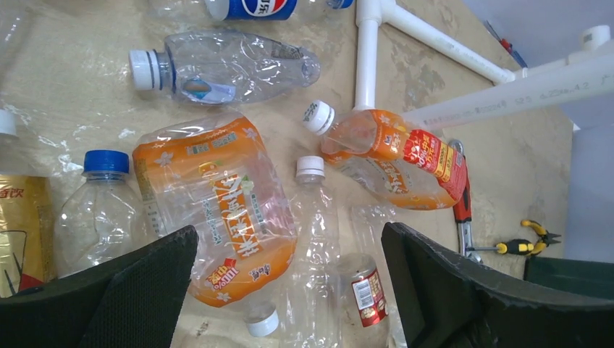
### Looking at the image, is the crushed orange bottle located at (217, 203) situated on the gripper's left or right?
Left.

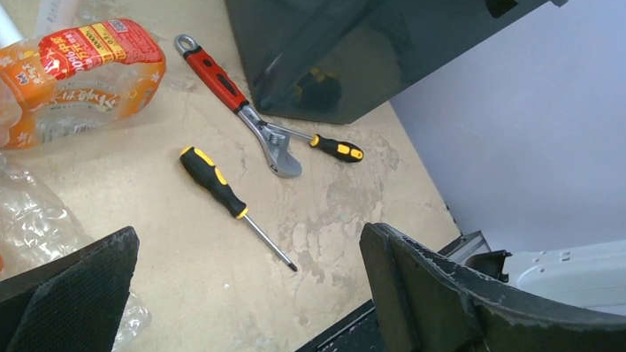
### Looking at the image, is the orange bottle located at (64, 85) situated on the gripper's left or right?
Left.

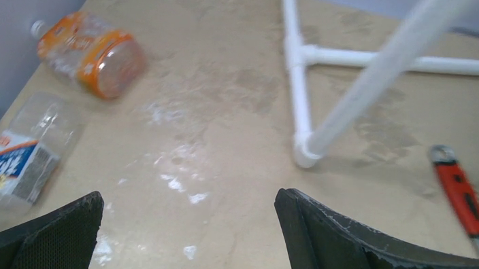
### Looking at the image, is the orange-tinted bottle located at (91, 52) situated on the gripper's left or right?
Left.

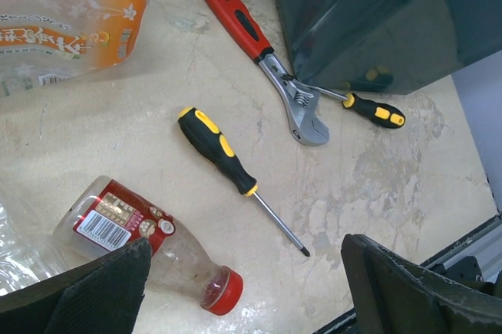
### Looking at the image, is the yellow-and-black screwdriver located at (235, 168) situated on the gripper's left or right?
Left.

